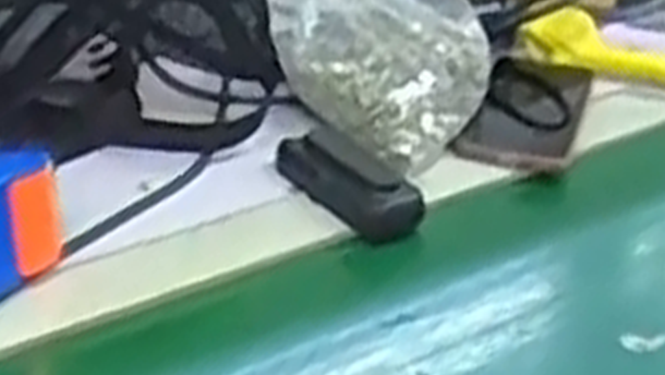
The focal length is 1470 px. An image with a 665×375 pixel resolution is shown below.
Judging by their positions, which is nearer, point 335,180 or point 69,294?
point 69,294

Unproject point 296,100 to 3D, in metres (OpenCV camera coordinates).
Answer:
(-0.025, -0.060, 1.020)

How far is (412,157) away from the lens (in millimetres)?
972

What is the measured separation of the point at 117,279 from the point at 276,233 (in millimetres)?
113

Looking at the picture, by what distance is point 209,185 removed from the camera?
0.917 meters

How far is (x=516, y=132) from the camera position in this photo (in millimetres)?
1129

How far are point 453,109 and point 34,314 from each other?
1.150 ft

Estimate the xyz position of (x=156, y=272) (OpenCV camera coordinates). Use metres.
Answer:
(-0.100, 0.048, 0.828)

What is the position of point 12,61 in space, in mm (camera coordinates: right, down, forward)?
(-218, -85, 997)

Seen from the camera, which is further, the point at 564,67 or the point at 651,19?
the point at 651,19

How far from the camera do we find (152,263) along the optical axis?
0.836 meters

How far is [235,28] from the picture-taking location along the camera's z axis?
1.019m

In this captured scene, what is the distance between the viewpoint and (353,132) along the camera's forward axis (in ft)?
3.206

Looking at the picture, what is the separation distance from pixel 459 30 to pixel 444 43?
0.024 metres

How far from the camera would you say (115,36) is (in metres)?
1.031

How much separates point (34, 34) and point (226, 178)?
0.593ft

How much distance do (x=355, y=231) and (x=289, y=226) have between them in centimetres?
4.1

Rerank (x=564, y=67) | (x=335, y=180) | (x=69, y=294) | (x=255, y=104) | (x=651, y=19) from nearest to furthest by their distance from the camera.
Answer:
(x=69, y=294) < (x=335, y=180) < (x=255, y=104) < (x=564, y=67) < (x=651, y=19)

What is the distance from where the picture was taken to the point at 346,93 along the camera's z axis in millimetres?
983

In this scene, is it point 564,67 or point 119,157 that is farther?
point 564,67

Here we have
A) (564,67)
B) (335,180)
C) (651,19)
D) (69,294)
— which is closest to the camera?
(69,294)

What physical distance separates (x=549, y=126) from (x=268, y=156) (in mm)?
271

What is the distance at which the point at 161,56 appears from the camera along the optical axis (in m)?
1.019
